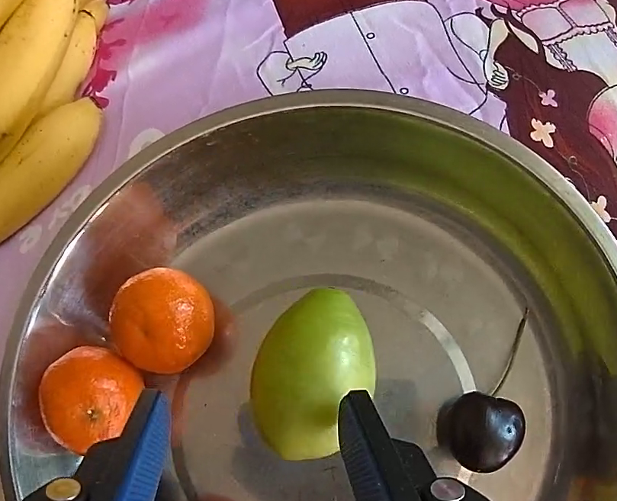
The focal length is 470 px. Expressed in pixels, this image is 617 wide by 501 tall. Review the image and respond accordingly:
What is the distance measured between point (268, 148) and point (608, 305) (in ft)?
0.441

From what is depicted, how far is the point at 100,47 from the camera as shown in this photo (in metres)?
0.237

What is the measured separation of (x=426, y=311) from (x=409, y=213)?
0.123ft

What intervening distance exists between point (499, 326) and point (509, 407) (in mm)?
33

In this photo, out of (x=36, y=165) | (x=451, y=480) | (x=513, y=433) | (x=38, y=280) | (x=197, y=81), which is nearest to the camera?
(x=451, y=480)

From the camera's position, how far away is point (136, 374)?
0.152 metres

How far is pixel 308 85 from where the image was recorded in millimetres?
203

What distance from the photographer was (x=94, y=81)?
8.95 inches

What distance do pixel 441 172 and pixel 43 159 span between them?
172mm

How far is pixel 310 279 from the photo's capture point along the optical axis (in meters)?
0.175

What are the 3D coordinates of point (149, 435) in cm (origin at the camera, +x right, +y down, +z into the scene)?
(-3.4, 4.1, 9.3)

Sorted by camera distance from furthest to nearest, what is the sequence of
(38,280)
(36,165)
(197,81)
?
1. (197,81)
2. (36,165)
3. (38,280)

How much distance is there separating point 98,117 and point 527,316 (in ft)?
0.679

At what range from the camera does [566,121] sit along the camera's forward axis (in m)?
0.179

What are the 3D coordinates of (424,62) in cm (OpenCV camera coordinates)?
(5.5, -8.7, 20.1)

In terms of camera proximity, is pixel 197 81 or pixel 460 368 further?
pixel 197 81

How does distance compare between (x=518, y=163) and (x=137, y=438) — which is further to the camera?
(x=518, y=163)

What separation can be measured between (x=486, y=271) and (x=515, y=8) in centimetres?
14.8

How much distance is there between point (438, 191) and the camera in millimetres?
170

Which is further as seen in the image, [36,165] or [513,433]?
[36,165]

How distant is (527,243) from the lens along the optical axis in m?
0.158

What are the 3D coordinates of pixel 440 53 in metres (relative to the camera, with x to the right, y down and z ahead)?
(0.064, -0.093, 0.202)

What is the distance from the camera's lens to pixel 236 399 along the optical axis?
0.162 meters
